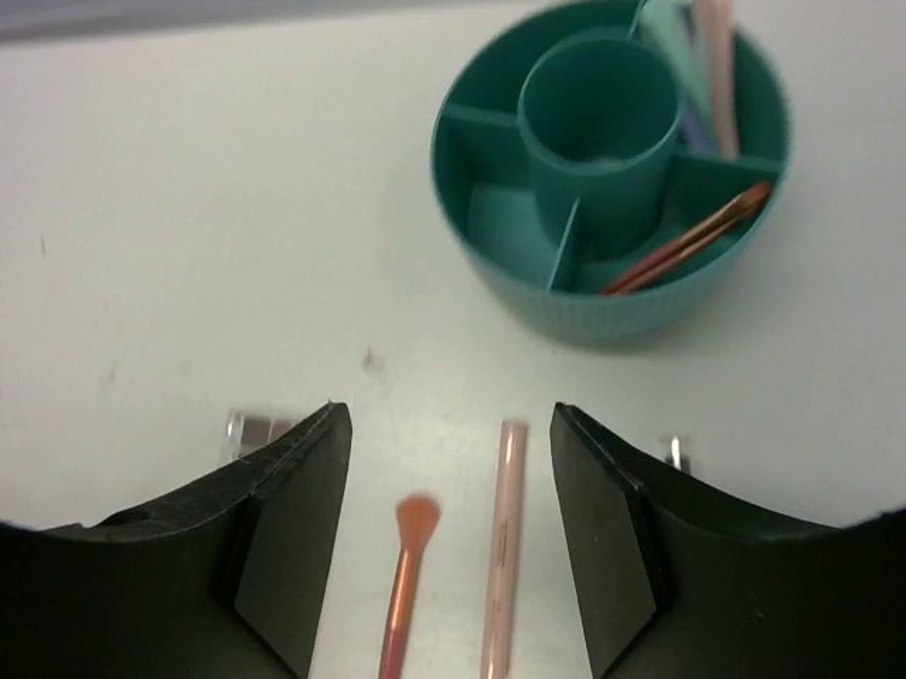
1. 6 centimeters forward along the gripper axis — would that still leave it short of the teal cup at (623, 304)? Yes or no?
Yes
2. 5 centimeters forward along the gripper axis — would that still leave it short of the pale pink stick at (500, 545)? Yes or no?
No
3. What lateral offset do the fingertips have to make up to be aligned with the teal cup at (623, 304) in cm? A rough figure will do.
7 right
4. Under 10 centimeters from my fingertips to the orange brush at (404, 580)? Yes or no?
No
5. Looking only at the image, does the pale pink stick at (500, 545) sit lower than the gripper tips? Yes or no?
Yes
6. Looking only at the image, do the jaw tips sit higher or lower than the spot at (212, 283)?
Lower
